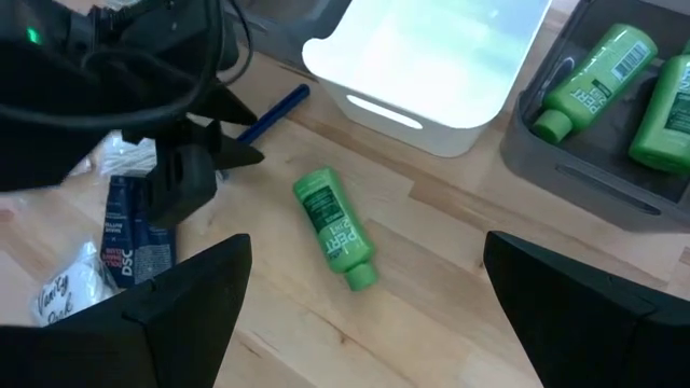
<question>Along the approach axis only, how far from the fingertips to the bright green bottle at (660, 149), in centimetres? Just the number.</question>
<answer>13.3</answer>
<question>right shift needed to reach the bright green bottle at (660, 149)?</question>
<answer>Yep</answer>
